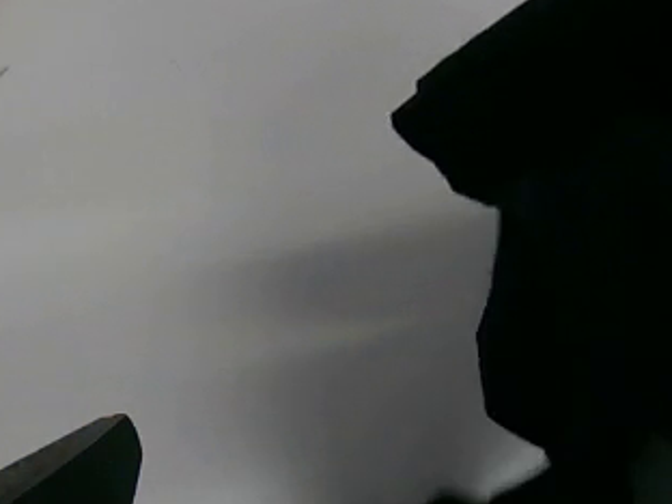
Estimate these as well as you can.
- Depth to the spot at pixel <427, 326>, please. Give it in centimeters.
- 37.7 centimeters
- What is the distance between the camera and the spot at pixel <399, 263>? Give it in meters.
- 0.386 meters
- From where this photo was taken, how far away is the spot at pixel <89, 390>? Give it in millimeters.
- 345 millimeters
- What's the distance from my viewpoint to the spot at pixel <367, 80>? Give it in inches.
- 16.5 inches
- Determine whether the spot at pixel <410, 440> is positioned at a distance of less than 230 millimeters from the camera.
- No
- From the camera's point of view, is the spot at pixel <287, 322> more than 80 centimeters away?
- No
